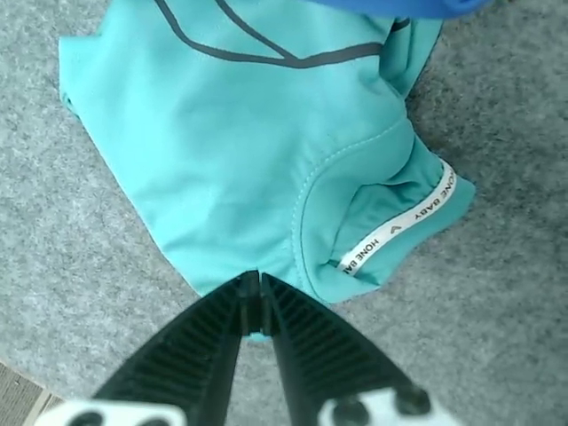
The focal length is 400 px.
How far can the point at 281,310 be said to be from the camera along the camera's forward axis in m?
0.11

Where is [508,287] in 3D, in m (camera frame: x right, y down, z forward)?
(0.115, 0.037, 0.205)

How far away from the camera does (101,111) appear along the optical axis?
0.16 metres

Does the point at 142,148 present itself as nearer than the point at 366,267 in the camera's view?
Yes

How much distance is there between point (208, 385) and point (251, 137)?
102mm

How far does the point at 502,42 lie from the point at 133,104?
0.16 meters

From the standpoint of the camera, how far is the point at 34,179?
210 millimetres

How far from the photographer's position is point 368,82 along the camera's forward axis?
0.14 m

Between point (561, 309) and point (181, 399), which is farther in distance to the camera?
point (561, 309)

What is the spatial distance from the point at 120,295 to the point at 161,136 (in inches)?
4.24

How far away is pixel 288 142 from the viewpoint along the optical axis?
16.6 centimetres

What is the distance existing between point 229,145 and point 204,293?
0.07m

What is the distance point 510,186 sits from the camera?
0.637 ft

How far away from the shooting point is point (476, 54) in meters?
0.18

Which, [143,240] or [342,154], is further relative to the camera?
[143,240]

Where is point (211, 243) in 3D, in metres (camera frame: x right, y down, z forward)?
(-0.031, 0.013, 0.174)

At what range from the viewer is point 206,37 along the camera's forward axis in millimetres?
143

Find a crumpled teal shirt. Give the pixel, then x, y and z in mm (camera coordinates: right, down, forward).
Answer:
(240, 151), at (-17, -25, 162)
